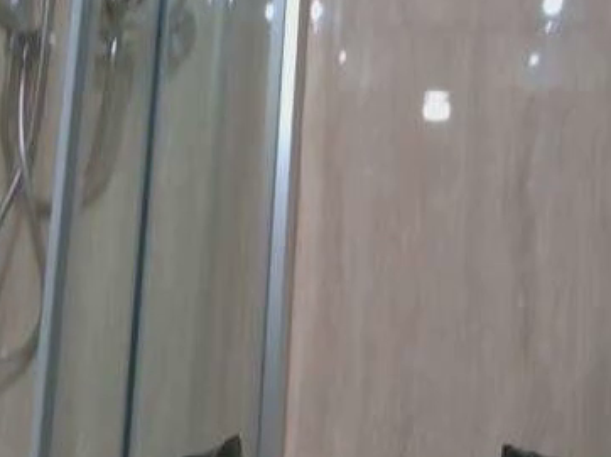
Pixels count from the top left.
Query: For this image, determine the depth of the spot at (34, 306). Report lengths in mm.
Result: Approximately 829 mm.
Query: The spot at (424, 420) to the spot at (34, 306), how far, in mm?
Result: Approximately 576 mm.
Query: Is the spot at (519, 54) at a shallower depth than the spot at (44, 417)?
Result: No.
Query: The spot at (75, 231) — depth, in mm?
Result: Approximately 390 mm.
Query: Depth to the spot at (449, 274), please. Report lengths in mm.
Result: Approximately 702 mm.
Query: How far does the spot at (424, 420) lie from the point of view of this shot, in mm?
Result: Approximately 674 mm.
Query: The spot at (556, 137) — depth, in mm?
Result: Approximately 704 mm.
